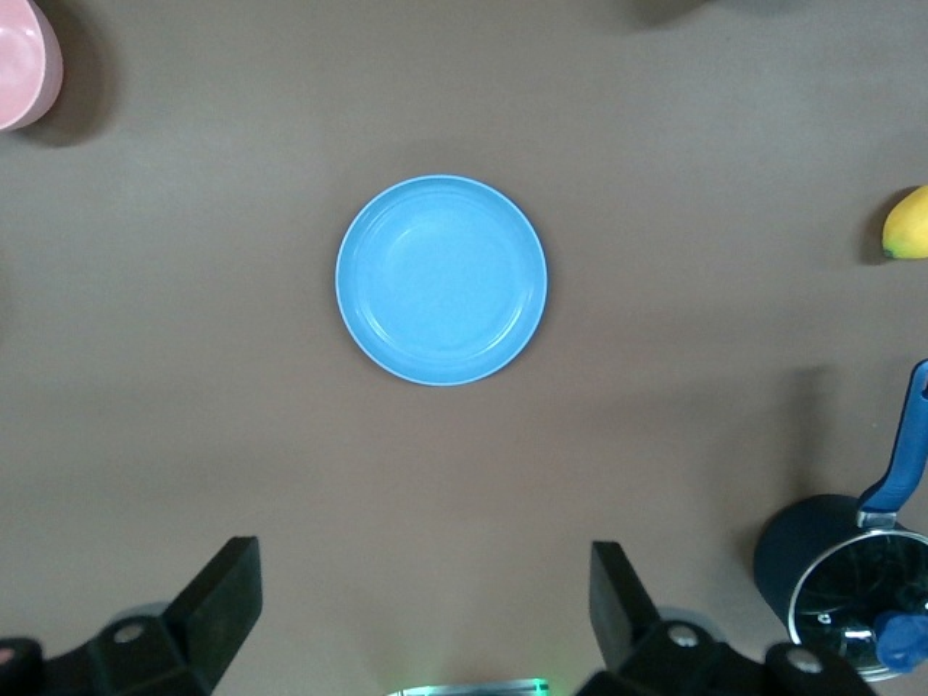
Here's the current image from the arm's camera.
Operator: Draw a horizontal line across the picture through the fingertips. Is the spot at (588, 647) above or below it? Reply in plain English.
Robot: In the picture, the spot at (588, 647) is below the fingertips.
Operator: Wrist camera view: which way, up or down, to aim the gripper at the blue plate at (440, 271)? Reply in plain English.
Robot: For pointing at the blue plate at (440, 271), the required shift in the wrist image is up.
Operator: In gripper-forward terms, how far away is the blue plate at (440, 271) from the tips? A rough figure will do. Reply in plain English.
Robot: The axial distance from the jaws to the blue plate at (440, 271) is 0.40 m.
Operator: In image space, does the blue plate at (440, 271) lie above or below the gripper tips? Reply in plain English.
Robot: The blue plate at (440, 271) appears above the gripper tips in the image.
